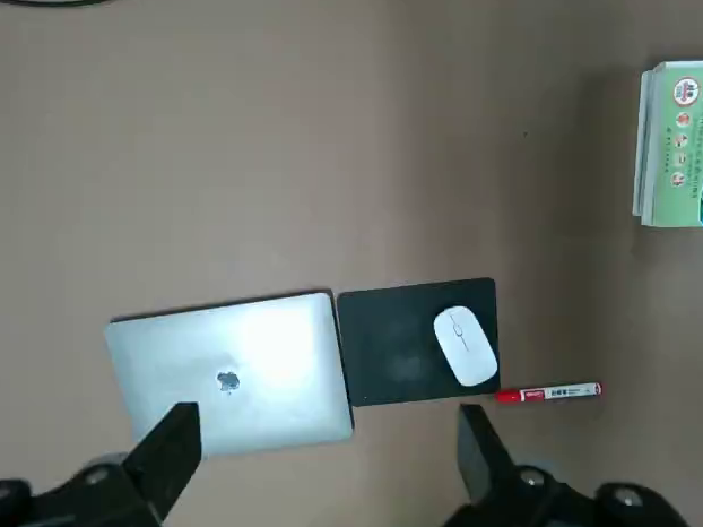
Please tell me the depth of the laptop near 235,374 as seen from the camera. About 58.6cm.
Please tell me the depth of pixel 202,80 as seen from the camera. About 53.0cm.
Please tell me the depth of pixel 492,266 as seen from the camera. About 56.6cm.
